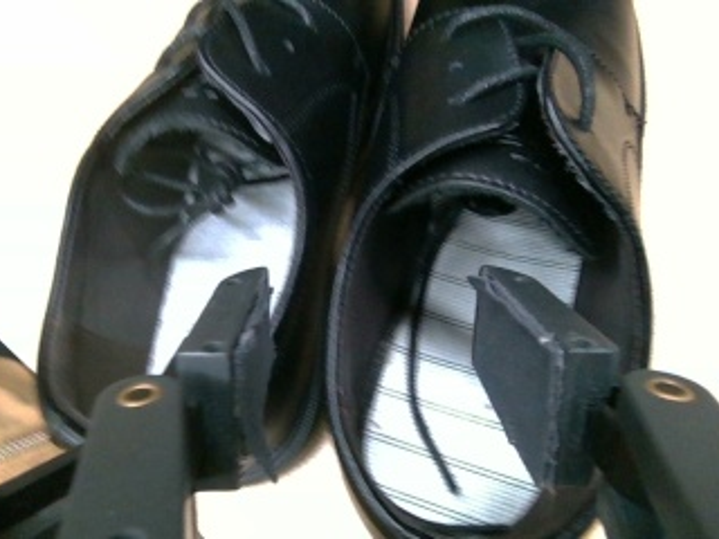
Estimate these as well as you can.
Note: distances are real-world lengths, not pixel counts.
Straight-line distance, the spot at pixel (466, 295) to the spot at pixel (117, 407)?

Approximately 15.6 centimeters.

camera to the spot at pixel (117, 407) distance pls

Approximately 6.4 centimeters.

Find the depth of the spot at pixel (466, 295).

Approximately 20.1 centimeters.

Relative to the camera, is the spot at pixel (594, 427) nearer than the spot at pixel (82, 61)?

Yes.

Depth difference? the spot at pixel (140, 176) vs. the spot at pixel (549, 387).

Approximately 9.1 centimeters.

Along the viewing direction, how far away is the spot at pixel (3, 153)?

Approximately 26.4 centimeters.

Straight-line distance, the spot at pixel (140, 176) to the spot at pixel (82, 61)?

Approximately 16.1 centimeters.

